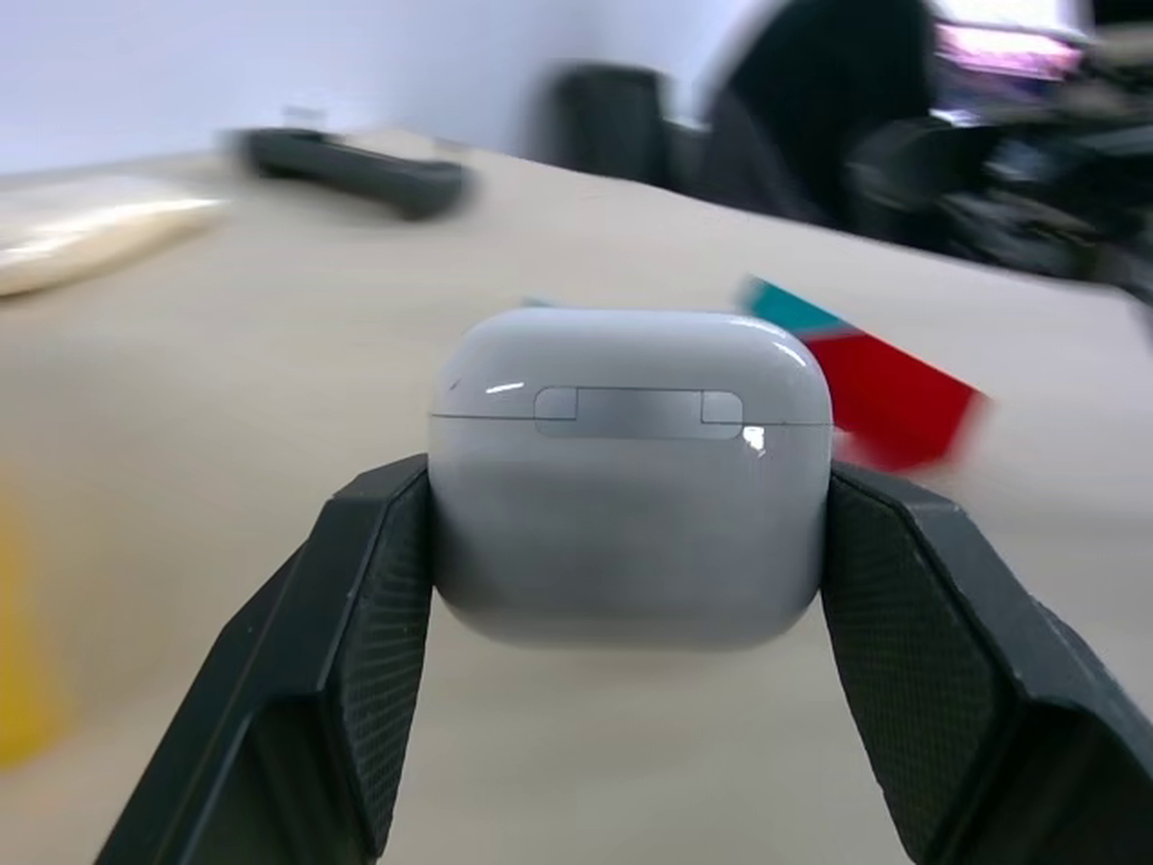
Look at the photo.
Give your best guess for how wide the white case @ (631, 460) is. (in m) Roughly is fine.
about 0.05 meters

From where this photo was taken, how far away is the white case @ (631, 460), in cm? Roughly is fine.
about 9 centimeters

